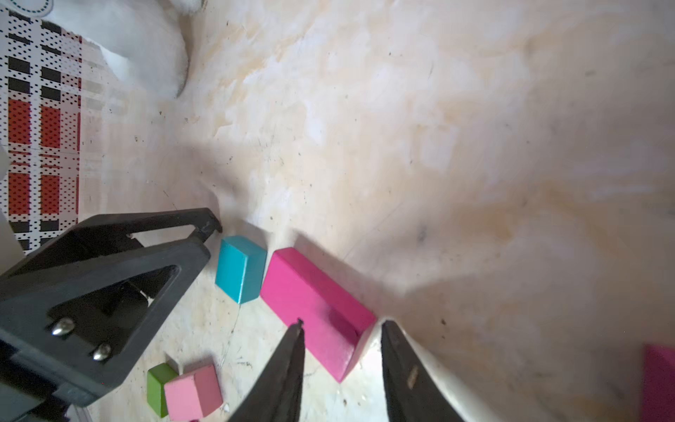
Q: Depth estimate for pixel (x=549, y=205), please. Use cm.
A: I'd estimate 7.6 cm.
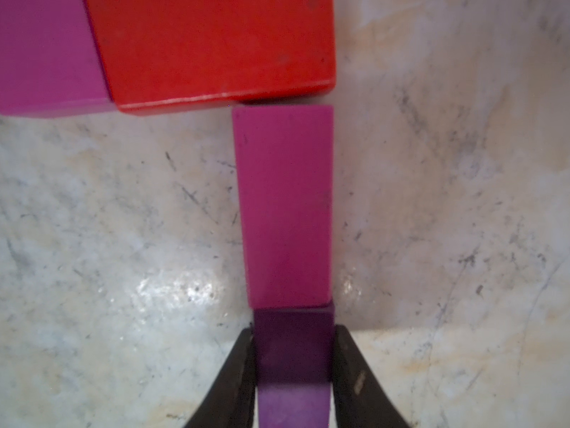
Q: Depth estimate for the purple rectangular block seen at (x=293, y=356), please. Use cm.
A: I'd estimate 8.9 cm.
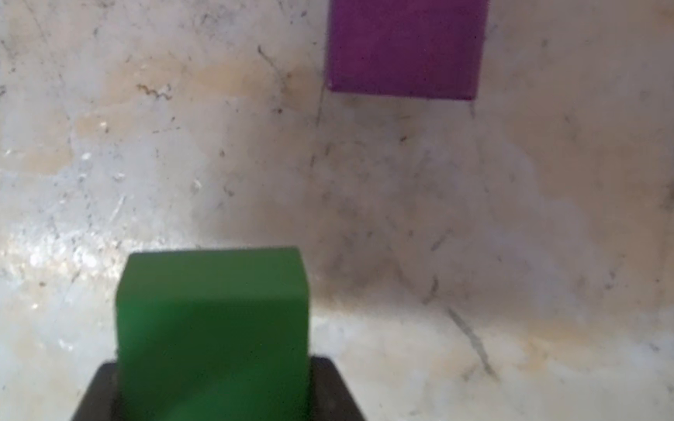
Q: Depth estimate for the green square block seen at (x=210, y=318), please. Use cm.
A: I'd estimate 8.5 cm.
